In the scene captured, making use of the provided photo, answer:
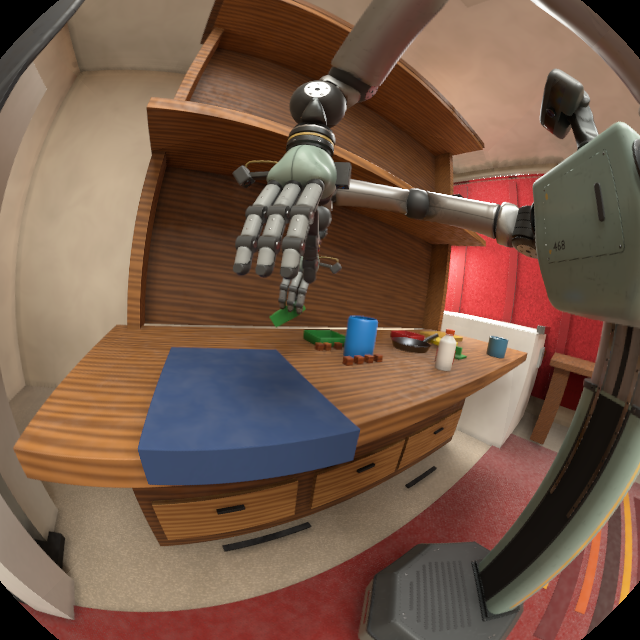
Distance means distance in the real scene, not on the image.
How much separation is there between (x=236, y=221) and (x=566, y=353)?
9.879 ft

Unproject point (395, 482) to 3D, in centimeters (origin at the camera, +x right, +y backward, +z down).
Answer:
(43.9, -118.7, 94.4)

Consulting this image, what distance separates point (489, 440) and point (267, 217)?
2200mm

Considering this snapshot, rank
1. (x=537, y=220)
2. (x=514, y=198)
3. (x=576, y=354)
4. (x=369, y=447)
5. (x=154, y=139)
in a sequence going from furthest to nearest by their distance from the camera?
(x=514, y=198) → (x=576, y=354) → (x=369, y=447) → (x=154, y=139) → (x=537, y=220)

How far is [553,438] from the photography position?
1.428 metres

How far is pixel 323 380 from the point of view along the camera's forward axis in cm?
54.5

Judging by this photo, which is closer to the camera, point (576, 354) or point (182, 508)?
point (182, 508)

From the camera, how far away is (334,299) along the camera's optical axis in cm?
132.1

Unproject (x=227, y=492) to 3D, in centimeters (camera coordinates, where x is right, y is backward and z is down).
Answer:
(-30.5, -64.4, 56.9)

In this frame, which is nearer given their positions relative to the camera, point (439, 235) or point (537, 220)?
point (537, 220)

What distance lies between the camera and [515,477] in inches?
41.76

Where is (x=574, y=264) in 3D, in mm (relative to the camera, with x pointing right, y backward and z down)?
(406, -241, -89)

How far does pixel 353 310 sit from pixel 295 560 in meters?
1.288

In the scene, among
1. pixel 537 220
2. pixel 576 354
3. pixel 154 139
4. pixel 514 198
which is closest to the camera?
pixel 537 220

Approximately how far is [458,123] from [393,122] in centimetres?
45.9

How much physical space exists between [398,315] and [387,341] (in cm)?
59.9

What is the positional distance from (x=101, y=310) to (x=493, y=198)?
13.770 ft

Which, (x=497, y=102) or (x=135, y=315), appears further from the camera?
(x=497, y=102)

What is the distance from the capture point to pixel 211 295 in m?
0.980

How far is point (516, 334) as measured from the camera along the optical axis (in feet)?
4.710

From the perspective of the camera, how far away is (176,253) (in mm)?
866

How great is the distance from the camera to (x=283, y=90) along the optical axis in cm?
90.9

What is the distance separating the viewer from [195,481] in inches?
7.49
